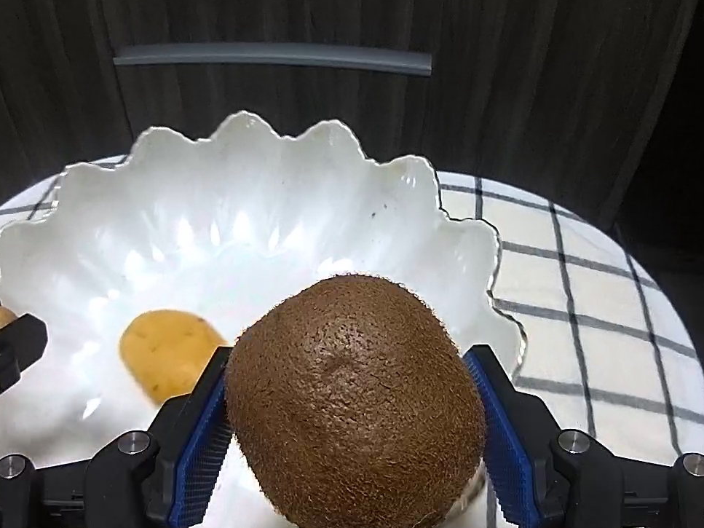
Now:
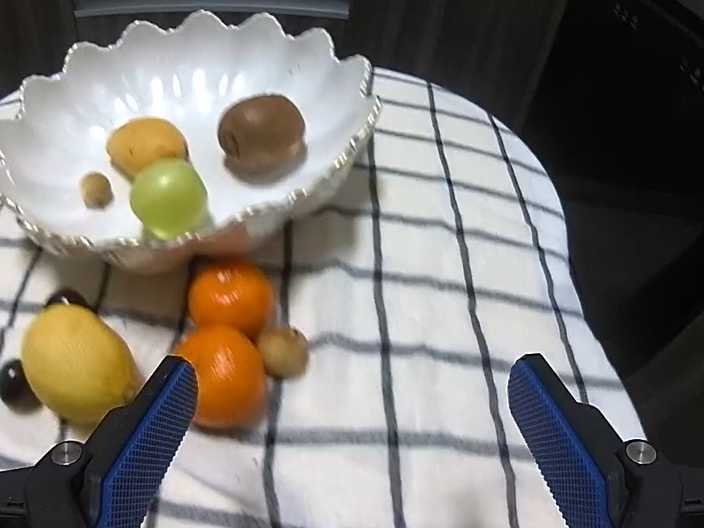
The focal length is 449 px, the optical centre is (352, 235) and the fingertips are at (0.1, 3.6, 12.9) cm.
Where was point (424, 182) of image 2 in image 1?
[554, 373]
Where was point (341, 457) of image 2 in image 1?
out of view
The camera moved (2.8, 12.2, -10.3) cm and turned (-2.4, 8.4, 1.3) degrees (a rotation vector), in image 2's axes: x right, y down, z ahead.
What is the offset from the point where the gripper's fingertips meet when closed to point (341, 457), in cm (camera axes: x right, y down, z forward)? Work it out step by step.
Same point in image 1: out of view, so can't triangulate
Depth ≈ 20.0 cm
Right of the camera ≈ -0.5 cm
Down from the camera ≈ 10.8 cm
Offset = (right, down, depth) - fingertips = (-0.5, 10.8, 20.0) - (0.1, 3.6, 12.9) = (-0.6, 7.2, 7.1) cm
Would the fingertips close on that exact spot? no
